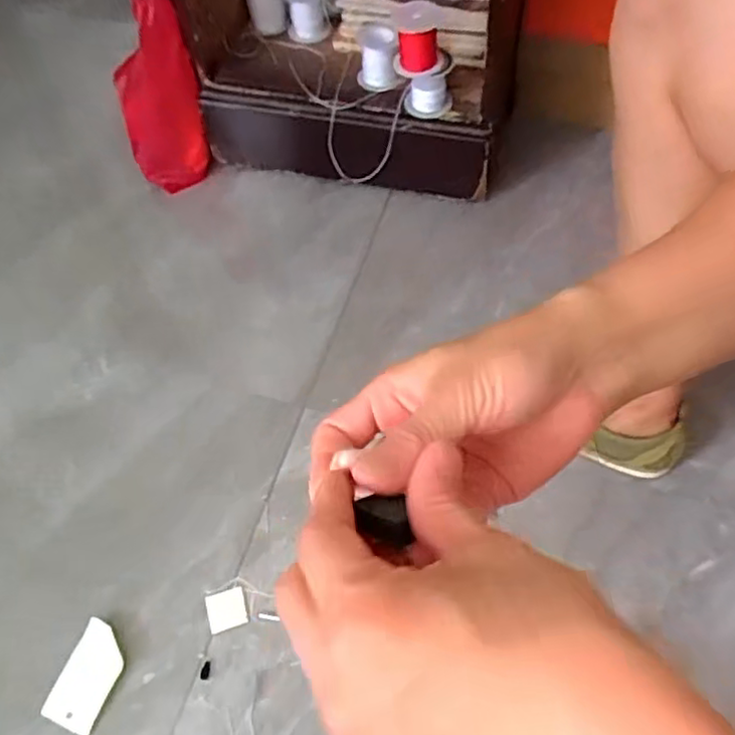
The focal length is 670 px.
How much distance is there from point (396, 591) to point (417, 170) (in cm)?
74.1

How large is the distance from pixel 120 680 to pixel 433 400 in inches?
19.97

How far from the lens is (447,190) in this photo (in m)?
0.864

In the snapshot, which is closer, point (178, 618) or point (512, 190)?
point (178, 618)

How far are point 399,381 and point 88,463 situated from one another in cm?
53.9

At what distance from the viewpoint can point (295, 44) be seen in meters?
0.886

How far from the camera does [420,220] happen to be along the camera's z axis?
2.817 ft

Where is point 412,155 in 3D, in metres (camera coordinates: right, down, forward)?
(0.056, -0.263, 0.826)

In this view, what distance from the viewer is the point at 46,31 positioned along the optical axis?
129.0cm

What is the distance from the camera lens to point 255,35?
86.4 centimetres

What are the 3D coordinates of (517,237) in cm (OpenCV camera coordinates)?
(18.7, -16.2, 83.0)

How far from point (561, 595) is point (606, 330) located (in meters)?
0.133

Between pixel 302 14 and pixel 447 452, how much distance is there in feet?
2.598

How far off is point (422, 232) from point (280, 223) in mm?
196

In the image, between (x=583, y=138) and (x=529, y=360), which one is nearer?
(x=529, y=360)

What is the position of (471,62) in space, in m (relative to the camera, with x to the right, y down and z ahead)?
(0.132, -0.388, 0.848)

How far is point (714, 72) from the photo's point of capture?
40.5 centimetres

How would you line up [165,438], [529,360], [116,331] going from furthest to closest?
[116,331]
[165,438]
[529,360]

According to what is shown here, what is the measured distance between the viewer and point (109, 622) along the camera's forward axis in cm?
62.5

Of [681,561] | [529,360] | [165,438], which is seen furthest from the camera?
[165,438]

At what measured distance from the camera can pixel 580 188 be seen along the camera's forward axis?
0.869m

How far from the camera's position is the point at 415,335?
0.803 meters
